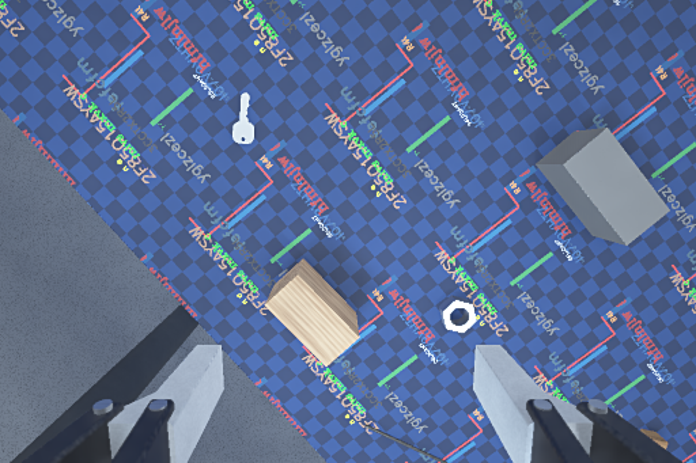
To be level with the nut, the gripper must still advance 26.4 centimetres.
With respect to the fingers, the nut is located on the right.
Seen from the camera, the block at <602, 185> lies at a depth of 36.8 centimetres.
